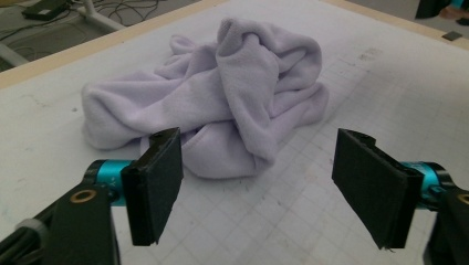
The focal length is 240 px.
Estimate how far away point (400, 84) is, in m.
0.331
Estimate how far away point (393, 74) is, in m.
0.346
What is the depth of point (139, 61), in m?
0.334
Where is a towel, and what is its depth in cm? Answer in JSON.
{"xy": [233, 91], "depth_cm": 19.2}
